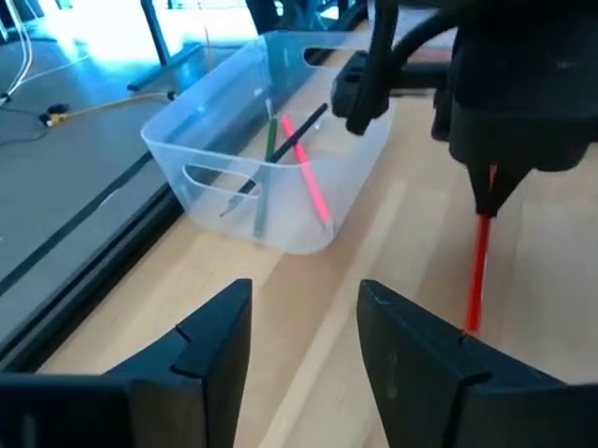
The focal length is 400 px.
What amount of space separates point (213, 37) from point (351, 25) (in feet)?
10.03

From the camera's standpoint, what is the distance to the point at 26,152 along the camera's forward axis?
7.457 ft

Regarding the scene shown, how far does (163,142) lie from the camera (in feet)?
0.96

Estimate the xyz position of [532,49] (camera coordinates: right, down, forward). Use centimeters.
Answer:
(8.9, -6.7, 16.0)

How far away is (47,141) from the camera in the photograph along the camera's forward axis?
234.6 centimetres

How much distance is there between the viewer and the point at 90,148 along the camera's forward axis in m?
2.23

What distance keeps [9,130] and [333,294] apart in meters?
3.03

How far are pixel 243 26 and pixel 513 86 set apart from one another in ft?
11.28

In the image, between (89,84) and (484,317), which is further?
(89,84)

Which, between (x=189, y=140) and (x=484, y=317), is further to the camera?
(x=189, y=140)

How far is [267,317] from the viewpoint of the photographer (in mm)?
253

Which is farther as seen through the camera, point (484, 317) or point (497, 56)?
point (484, 317)

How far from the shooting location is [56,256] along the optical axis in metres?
1.61

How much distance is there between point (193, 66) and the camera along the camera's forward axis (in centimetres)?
293.4

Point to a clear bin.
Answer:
(268, 138)

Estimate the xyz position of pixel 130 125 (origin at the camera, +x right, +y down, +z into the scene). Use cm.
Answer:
(-102.8, -60.2, 238.9)

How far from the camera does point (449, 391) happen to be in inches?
2.43

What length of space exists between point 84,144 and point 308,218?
2.41m
